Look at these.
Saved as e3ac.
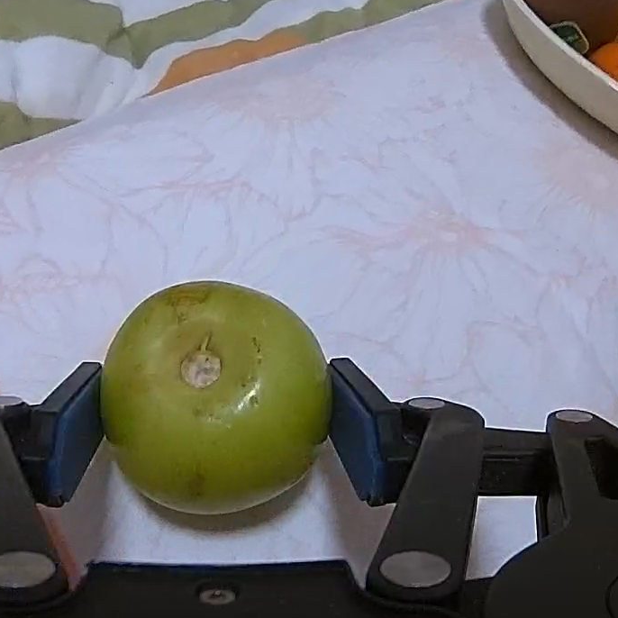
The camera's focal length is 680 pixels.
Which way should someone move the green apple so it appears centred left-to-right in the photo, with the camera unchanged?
right
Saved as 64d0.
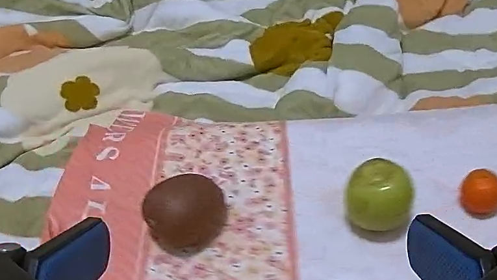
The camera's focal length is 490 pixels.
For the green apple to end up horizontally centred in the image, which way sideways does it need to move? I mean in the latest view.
left
